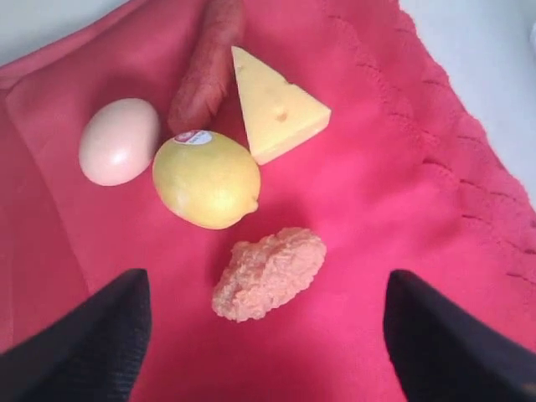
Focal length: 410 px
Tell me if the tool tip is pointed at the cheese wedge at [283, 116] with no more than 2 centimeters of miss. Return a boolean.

False

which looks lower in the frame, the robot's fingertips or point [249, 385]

Point [249, 385].

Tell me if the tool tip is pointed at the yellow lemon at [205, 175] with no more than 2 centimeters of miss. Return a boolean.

False

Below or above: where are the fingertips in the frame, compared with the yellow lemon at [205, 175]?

Below.

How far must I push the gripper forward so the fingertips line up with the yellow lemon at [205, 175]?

3.8 inches.

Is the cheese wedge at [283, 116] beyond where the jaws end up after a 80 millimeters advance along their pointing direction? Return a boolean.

True

